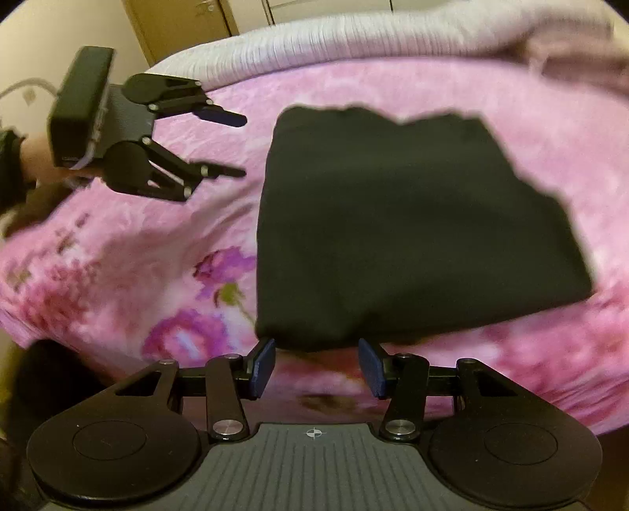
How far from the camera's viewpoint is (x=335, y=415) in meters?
0.157

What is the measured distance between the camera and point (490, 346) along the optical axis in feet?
0.513

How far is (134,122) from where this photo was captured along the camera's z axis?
0.166 meters

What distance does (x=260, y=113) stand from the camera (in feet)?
1.550

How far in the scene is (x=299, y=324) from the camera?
0.524 feet

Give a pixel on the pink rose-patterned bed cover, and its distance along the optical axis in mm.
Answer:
[530,130], 306 mm

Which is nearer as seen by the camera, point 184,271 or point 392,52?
point 184,271

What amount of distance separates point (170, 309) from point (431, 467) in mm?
233

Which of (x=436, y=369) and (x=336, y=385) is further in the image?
(x=336, y=385)

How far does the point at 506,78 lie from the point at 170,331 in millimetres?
778

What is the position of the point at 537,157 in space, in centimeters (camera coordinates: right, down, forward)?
(26.6, -14.0, 26.3)

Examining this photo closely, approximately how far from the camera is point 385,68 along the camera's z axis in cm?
54.5

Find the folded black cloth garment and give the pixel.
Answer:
(413, 219)

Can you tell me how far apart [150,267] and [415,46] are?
2.518ft

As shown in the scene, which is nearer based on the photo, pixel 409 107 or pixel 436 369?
pixel 436 369

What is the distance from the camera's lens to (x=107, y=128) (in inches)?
5.97

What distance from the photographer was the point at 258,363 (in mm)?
94

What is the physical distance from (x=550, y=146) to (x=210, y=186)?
0.453 metres

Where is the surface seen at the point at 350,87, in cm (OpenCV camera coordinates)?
(6.1, -35.6, 48.2)
